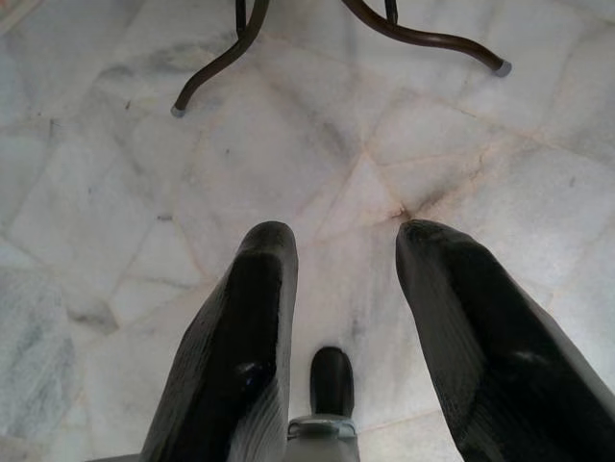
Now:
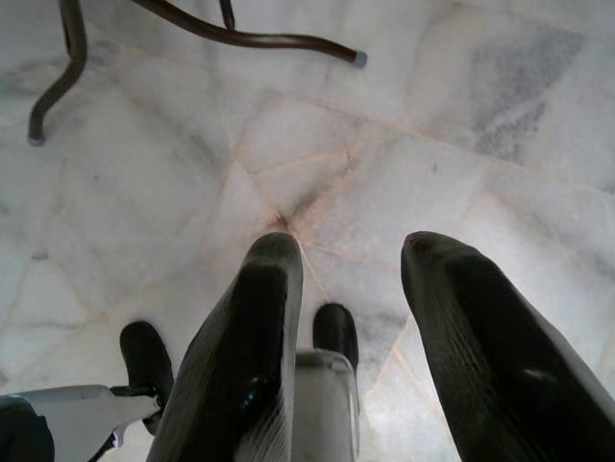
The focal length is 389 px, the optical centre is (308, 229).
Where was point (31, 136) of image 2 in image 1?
[177, 108]
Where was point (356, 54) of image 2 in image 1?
[501, 62]
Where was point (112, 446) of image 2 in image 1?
hidden
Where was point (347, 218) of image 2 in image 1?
[473, 220]
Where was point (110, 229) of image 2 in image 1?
[234, 200]
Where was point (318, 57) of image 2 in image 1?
[459, 63]
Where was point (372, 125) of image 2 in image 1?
[508, 133]
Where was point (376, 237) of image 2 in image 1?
[502, 242]
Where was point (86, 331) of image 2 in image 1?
[198, 293]
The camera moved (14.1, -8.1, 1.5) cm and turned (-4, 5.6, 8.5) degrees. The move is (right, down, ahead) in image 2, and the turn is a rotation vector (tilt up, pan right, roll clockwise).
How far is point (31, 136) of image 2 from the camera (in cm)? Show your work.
In image 1: (177, 108)
Lens distortion: small
Without the rotation = (177, 108) rotated by (4, -5.6, -8.5) degrees = (110, 97)
Disparity in x = 110 − 31 = 79 px
Pixels from centre = 110 − 308 = -198 px
Depth = (focal length × move right − pixels from centre × move ahead) / disparity = (389 × 14.1 − (-198) × 1.5) / 79 = (5484.9 − (-297)) / 79 = 5781.9 / 79 = 73.2 cm
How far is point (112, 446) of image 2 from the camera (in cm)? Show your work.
In image 1: hidden, so can't triangulate
Depth ≈ 47.4 cm
